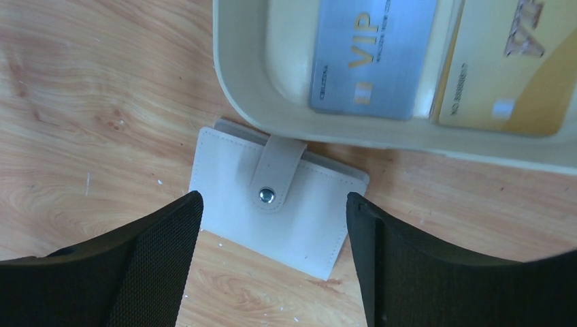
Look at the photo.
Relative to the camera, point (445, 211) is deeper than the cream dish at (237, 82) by 26 millimetres.
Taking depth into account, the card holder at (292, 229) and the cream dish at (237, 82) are 94 millimetres apart.
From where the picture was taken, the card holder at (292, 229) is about 183 millimetres away.
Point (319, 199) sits 173 millimetres from the camera.
